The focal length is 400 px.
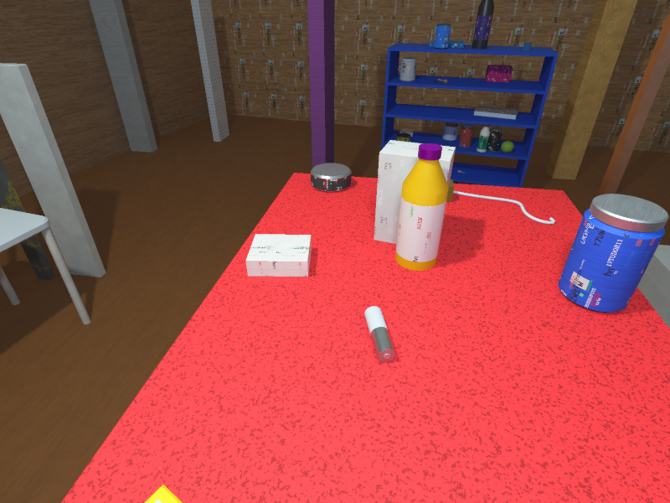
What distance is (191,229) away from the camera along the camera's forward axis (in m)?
2.216

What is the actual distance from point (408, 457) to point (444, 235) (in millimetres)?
398

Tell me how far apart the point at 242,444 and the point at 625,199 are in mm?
507

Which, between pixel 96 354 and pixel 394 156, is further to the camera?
pixel 96 354

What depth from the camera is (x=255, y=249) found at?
57.3 centimetres

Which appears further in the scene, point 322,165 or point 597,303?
point 322,165

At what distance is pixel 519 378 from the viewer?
1.355 ft

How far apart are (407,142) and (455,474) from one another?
44.9cm

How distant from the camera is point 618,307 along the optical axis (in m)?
0.489

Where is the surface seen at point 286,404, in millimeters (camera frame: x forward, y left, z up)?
(386, 48, -149)

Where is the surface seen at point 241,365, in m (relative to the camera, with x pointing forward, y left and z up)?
(0.427, 0.101, -0.123)

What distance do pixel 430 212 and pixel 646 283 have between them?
56.28 inches

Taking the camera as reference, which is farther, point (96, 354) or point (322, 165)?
point (96, 354)

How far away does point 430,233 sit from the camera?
0.545 m

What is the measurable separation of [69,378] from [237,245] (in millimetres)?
949

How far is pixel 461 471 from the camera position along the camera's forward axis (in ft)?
1.087

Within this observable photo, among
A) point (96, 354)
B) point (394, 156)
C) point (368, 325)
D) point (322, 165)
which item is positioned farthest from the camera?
point (96, 354)

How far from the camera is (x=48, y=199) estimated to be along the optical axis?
1633 millimetres

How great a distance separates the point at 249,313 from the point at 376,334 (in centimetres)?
16.5

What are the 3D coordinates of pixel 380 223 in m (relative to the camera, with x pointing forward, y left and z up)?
(0.629, -0.073, 0.045)

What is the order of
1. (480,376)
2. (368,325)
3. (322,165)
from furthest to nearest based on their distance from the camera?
(322,165) → (368,325) → (480,376)

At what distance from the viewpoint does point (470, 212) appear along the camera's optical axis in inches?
28.95

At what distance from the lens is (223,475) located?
328 mm
